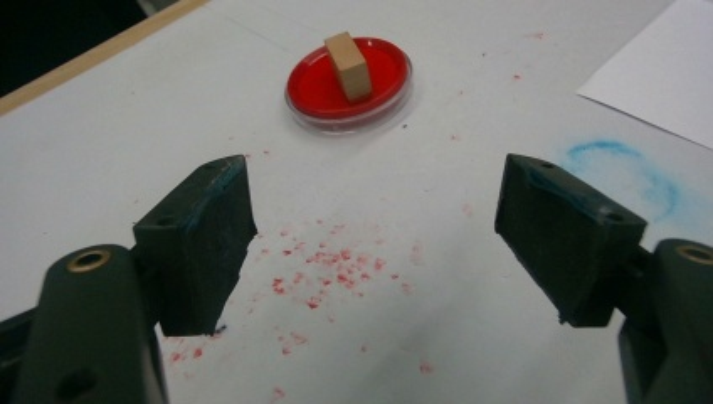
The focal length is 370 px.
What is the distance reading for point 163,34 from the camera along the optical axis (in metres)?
0.34

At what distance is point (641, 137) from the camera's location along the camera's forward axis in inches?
6.74

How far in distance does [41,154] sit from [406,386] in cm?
29.9

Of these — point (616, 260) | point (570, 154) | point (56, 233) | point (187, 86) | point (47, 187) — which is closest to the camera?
point (616, 260)

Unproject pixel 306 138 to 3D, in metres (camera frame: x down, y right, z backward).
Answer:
(-0.037, -0.028, -0.216)

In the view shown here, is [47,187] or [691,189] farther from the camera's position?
[47,187]

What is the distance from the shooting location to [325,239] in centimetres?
17.3

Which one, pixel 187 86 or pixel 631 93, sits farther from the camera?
pixel 187 86

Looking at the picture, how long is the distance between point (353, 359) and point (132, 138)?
0.22m

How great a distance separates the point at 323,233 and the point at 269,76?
0.14m

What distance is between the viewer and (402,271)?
15.6 cm

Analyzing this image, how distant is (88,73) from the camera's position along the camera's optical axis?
32.5 centimetres

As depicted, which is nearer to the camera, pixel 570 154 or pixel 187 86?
pixel 570 154

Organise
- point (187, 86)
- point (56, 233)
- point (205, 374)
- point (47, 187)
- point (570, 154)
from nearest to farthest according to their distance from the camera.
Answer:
point (205, 374)
point (570, 154)
point (56, 233)
point (47, 187)
point (187, 86)

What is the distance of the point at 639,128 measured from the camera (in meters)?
0.17

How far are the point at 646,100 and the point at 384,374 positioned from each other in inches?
7.30

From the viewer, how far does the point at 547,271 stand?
90 millimetres

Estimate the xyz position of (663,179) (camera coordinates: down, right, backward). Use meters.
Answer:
(-0.010, 0.134, -0.157)

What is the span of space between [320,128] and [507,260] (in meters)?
0.12

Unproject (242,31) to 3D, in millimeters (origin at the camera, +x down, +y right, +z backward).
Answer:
(-147, -96, -312)

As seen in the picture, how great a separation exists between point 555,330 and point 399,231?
0.07 meters

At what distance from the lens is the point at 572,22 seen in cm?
23.0

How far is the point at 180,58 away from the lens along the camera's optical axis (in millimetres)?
307
